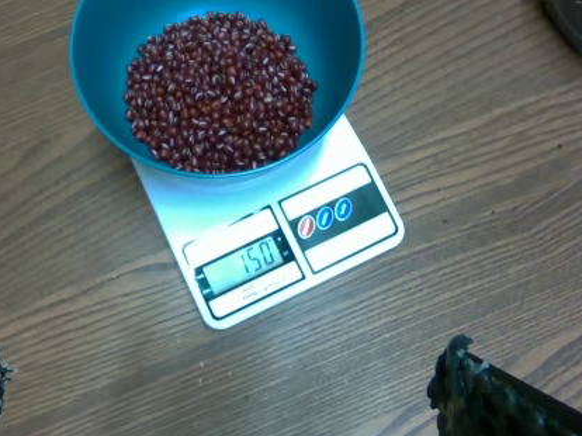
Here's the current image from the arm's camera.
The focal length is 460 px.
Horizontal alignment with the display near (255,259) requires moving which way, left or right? Right.
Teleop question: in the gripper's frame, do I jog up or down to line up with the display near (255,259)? Down.
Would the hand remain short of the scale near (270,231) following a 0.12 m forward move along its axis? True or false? True.
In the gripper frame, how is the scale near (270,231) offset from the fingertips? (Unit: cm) 3.2 cm right, then 8.0 cm down, then 20.5 cm forward.
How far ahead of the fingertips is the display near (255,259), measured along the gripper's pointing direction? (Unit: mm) 194 mm.
